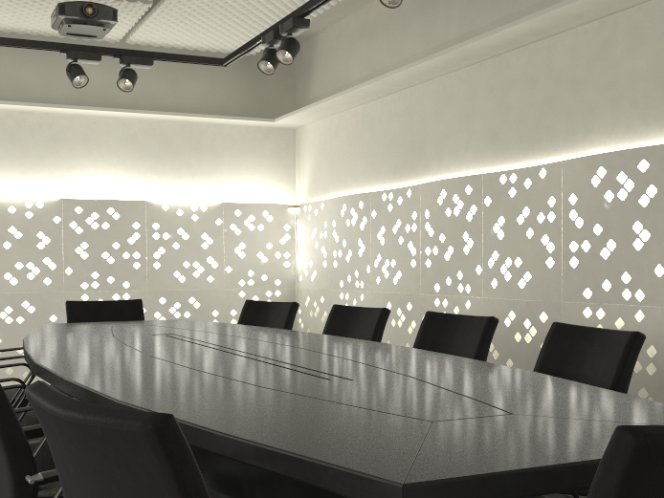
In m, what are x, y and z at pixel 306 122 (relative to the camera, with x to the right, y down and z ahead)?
(-0.20, -0.96, 6.55)

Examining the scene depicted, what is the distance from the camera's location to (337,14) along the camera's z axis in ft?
19.7

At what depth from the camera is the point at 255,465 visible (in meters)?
1.34

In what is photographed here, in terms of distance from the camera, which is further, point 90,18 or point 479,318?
point 90,18

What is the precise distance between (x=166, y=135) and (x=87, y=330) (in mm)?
2934

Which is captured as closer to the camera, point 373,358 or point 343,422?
point 343,422

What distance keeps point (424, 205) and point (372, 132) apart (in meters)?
0.91

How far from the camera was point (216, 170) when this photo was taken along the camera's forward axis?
21.4 ft

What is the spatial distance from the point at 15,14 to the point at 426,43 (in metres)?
2.51

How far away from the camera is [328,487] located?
1197 mm

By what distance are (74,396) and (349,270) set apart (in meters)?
3.93

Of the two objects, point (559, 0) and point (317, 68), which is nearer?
point (559, 0)

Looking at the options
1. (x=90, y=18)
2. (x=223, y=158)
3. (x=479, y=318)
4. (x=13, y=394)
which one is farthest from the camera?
(x=223, y=158)

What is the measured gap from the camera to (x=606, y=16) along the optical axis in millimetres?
3872

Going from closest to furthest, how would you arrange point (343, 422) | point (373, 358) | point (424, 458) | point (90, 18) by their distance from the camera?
point (424, 458)
point (343, 422)
point (373, 358)
point (90, 18)

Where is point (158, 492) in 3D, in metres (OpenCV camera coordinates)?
(-0.22, 0.32, 1.07)

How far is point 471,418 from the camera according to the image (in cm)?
156

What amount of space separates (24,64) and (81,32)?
4.29 ft

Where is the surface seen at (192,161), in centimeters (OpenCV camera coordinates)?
(-106, -67, 643)

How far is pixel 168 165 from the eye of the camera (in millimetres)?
6349

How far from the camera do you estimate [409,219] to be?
517cm

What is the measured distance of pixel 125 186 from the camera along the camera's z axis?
6199 millimetres

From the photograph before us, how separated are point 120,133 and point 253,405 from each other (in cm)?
485
